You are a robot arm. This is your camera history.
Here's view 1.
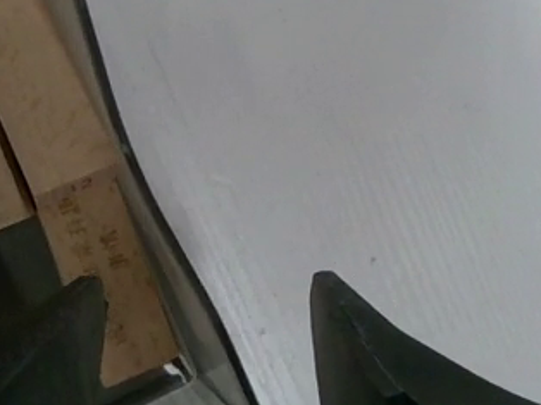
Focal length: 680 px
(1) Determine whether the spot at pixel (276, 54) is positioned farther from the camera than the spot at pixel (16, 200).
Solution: Yep
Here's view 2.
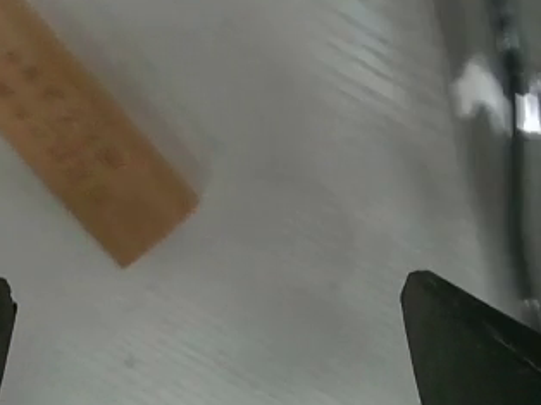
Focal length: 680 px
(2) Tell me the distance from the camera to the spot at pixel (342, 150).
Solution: 7.1 inches
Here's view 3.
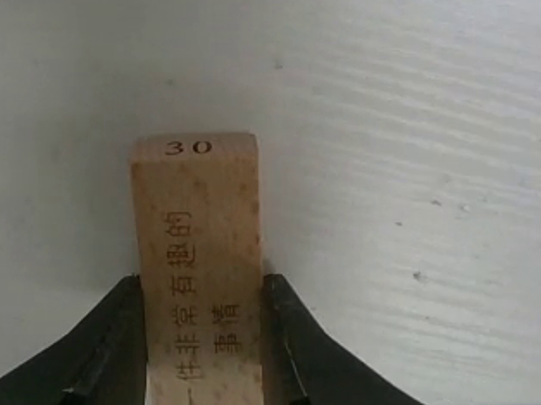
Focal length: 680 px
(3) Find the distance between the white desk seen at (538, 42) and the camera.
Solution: 5.2 inches
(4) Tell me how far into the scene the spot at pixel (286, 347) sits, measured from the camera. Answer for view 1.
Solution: 9.3 inches
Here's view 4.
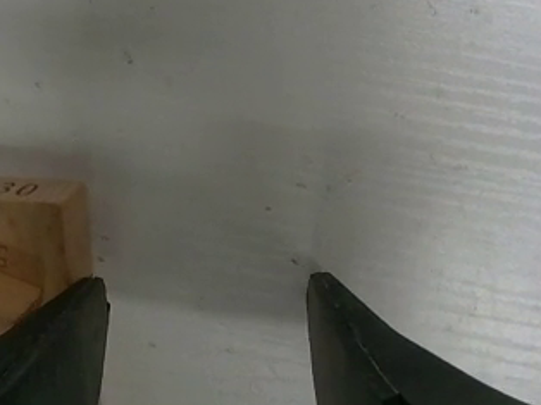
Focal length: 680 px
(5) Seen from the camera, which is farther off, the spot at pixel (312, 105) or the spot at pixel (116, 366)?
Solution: The spot at pixel (116, 366)
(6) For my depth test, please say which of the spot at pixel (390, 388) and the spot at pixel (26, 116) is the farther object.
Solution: The spot at pixel (26, 116)
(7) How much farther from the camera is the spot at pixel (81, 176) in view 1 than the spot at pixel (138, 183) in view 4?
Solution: 1.3 inches
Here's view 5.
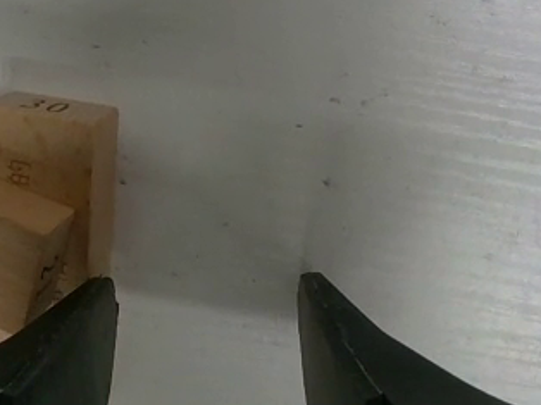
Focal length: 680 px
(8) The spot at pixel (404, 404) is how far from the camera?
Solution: 3.1 inches
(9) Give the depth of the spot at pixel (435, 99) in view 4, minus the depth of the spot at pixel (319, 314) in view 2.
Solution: -2.2 inches
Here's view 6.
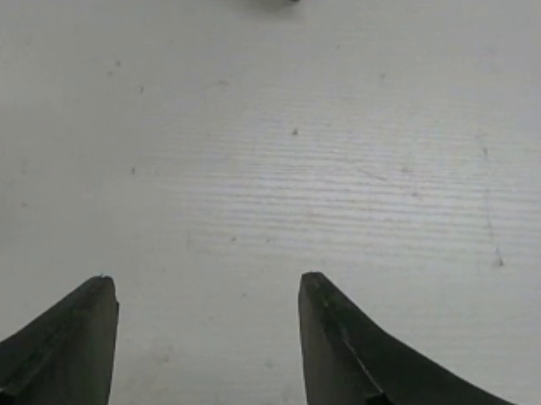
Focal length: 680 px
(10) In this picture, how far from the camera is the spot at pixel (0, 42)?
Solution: 14.2 inches
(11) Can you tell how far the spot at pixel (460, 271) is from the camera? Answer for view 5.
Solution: 5.7 inches
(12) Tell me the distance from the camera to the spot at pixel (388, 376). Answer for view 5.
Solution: 3.5 inches
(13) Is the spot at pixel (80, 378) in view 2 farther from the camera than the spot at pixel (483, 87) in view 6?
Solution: Nope
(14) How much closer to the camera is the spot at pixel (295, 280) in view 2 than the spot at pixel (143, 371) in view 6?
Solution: 6.0 inches
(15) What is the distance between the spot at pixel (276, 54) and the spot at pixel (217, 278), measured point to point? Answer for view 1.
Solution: 3.1 inches
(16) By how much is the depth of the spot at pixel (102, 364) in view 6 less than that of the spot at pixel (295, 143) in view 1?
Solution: 4.2 inches
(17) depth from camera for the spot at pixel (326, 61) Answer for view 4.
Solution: 5.3 inches
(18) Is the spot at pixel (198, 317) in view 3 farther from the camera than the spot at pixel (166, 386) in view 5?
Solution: Nope
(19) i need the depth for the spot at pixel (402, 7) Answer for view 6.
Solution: 14.4 inches
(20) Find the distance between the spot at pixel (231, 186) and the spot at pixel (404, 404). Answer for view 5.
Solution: 3.0 inches
